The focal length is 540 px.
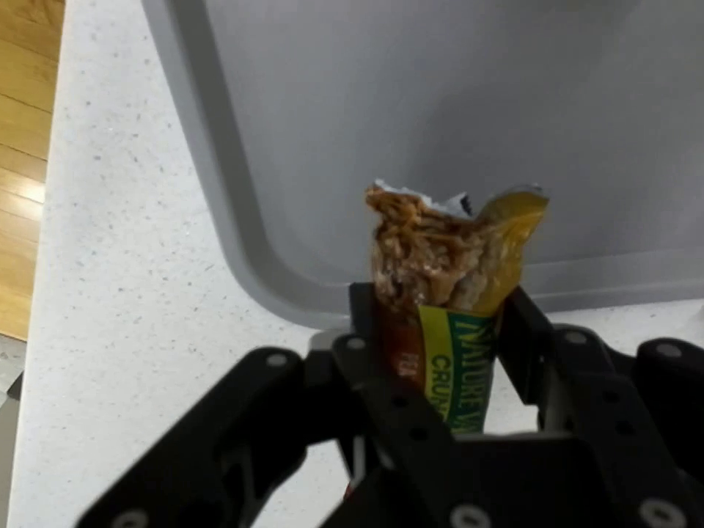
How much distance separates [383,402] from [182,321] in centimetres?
23.8

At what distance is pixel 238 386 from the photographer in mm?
109

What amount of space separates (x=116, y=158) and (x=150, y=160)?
17mm

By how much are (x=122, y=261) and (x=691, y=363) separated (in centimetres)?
26.4

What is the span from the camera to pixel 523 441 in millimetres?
94

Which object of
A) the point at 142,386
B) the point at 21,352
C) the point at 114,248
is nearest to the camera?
the point at 114,248

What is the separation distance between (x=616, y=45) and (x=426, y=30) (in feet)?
0.254

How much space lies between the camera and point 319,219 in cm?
26.9

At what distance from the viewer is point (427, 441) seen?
3.40 inches

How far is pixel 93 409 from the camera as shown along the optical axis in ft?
1.165

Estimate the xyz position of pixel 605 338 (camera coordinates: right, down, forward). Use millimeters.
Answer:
(143, 42, 307)

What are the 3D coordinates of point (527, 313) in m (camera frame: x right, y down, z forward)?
(0.047, 0.013, 0.145)

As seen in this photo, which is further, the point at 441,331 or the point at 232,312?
the point at 232,312

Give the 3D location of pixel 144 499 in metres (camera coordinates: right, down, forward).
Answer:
(-0.032, 0.036, 0.081)

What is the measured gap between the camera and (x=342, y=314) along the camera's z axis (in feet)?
0.931

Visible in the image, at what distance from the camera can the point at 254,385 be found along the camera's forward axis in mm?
110

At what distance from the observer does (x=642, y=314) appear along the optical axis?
11.67 inches

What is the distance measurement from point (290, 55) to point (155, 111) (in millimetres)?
69

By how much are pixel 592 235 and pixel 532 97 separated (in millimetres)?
79

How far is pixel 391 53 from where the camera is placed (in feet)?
0.737

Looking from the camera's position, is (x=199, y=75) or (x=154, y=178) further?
(x=154, y=178)

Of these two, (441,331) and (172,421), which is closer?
(441,331)

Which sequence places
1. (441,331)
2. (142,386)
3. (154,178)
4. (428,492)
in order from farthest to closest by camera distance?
(142,386), (154,178), (441,331), (428,492)
